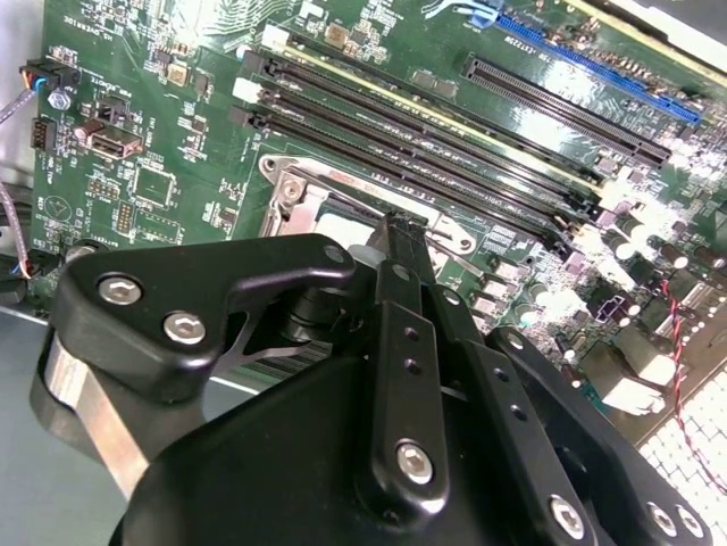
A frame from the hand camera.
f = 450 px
Estimate the distance that separates pixel (608, 61) and pixel (452, 328). (in mm)
108 millimeters

Distance of pixel (39, 273) relative to pixel (275, 166), in mm?
124 millimeters

how far is it pixel (582, 127) to pixel (682, 253)
(in mm)
80 millimeters

Is pixel (452, 328) farther from the camera than pixel (39, 273)?
nope

